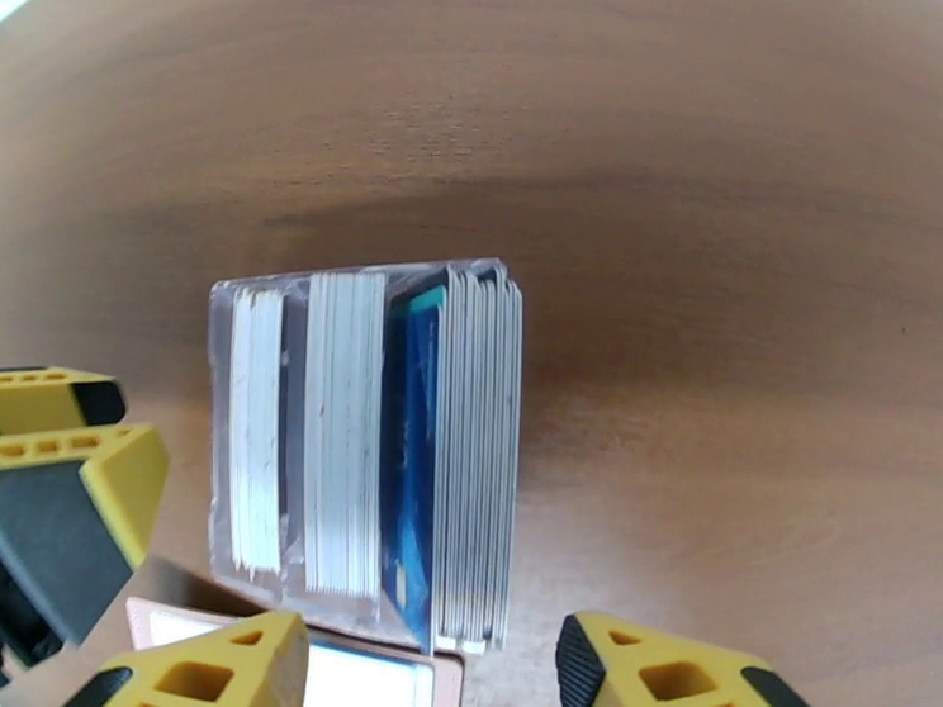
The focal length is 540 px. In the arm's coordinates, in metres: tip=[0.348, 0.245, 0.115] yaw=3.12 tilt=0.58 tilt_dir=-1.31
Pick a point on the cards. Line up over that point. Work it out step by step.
Cards: at (347, 431)
Spot straight below the gripper: (485, 576)
Gap right in the image ≈ -0.037 m
Gap up in the image ≈ 0.032 m
Image right, in the arm's axes = (cos(yaw), sin(yaw)) = (cos(3.12), sin(3.12)) = (-1.000, 0.022)
Image up, in the arm's axes = (-sin(yaw), cos(yaw)) = (-0.022, -1.000)
Move = gap right × image right + gap up × image up = -0.037 × (-1.000, 0.022) + 0.032 × (-0.022, -1.000) = (0.036, -0.033) m
Target = tip + move = (0.348, 0.245) + (0.036, -0.033) = (0.384, 0.212) m
Length of the move = √(0.036² + (-0.033)²) = 0.049 m
Lined up before moving (within 0.02 m)? 0.049 ≥ 0.02, so no
